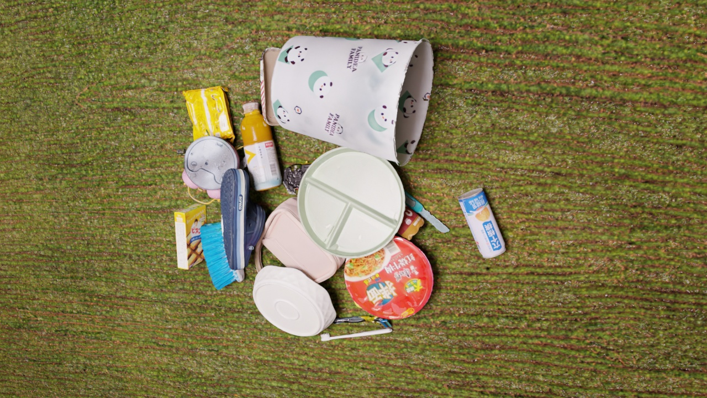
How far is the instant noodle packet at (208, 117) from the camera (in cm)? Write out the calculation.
Edge pixels: (220, 86), (231, 142)
Actual size parallel to the image plane ≈ 13.0 cm
Apparent size = √((231 - 220)² + (142 - 86)²) = 57 px
Focal length ≈ 510 px
Depth = focal length × actual size / apparent size = 510 × 13.0 / 57 = 116.3 cm
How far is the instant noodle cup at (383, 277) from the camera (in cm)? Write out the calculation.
Edge pixels: (344, 277), (433, 277)
Actual size parallel to the image plane ≈ 19.3 cm
Apparent size = 433 - 344 = 89 px
Depth = focal length × actual size / apparent size = 510 × 19.3 / 89 = 110.6 cm
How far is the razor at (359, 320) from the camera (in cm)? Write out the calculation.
Edge pixels: (334, 320), (391, 324)
Actual size parallel to the image plane ≈ 13.3 cm
Apparent size = √((391 - 334)² + (324 - 320)²) = 57 px
Depth = focal length × actual size / apparent size = 510 × 13.3 / 57 = 119.0 cm
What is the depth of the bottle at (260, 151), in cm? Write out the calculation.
Edge pixels: (248, 102), (267, 189)
Actual size parallel to the image plane ≈ 19.5 cm
Apparent size = √((267 - 248)² + (189 - 102)²) = 89 px
Depth = focal length × actual size / apparent size = 510 × 19.5 / 89 = 111.7 cm
